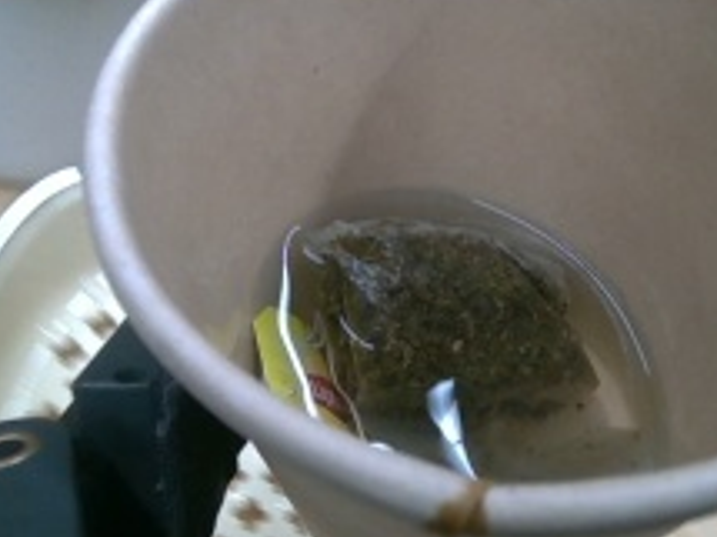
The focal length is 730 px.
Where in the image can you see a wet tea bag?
(445, 321)

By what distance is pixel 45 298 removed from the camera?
0.577 feet

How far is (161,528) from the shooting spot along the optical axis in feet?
0.241

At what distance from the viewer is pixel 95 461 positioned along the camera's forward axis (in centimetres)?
7.2

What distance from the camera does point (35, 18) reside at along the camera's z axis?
0.871 feet

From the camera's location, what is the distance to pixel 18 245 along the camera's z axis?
0.557 ft

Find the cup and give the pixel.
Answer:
(528, 158)

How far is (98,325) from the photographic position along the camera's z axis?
0.183 metres

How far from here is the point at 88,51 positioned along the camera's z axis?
0.290 m

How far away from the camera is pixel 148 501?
73 mm

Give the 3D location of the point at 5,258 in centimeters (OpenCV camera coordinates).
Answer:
(-7.9, -0.2, 16.7)

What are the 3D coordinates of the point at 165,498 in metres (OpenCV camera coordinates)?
(-0.019, 0.022, 0.072)
